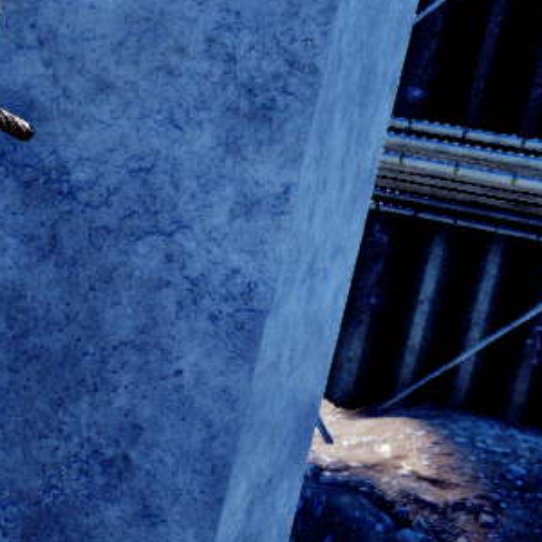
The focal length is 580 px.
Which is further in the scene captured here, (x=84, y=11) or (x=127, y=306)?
(x=84, y=11)

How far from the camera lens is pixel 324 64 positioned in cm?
95

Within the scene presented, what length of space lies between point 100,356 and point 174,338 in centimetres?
14

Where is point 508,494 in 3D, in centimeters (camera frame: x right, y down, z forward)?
(137, 128, 306)

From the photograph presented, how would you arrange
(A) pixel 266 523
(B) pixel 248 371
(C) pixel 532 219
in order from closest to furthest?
1. (B) pixel 248 371
2. (A) pixel 266 523
3. (C) pixel 532 219

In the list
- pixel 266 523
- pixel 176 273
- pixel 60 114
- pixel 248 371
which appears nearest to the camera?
pixel 248 371

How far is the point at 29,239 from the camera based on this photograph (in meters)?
1.08

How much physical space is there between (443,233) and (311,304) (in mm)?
4282

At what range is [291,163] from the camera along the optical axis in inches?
37.3

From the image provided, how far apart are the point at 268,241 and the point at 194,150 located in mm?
197

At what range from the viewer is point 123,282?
1.01 meters

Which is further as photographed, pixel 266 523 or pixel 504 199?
pixel 504 199

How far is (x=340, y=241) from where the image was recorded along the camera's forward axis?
1300 mm

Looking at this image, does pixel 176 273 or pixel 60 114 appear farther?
pixel 60 114

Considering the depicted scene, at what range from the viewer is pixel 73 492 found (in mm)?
994

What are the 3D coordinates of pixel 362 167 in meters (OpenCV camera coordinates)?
(0.21, -0.23, 1.35)

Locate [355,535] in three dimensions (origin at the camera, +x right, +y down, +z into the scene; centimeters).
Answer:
(38, 121, 247)

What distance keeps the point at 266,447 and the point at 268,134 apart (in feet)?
1.84

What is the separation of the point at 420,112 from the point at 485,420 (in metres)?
2.80

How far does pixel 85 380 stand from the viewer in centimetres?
101

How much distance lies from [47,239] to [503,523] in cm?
275

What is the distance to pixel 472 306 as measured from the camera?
5.04 metres

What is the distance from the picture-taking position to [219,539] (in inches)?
36.4
